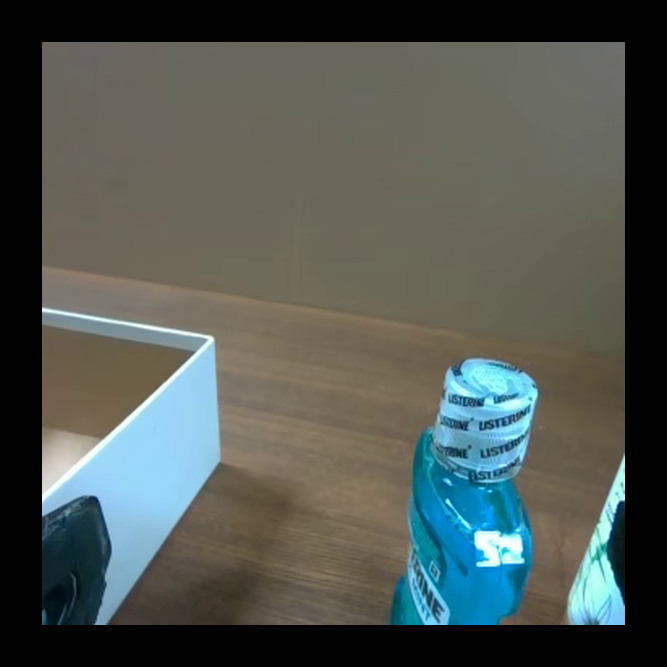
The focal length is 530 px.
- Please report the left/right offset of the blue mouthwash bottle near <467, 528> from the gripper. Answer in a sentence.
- The sideways correction needed to align the end effector with the blue mouthwash bottle near <467, 528> is 1.2 in right.
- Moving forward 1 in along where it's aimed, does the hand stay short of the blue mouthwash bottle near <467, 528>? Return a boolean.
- True
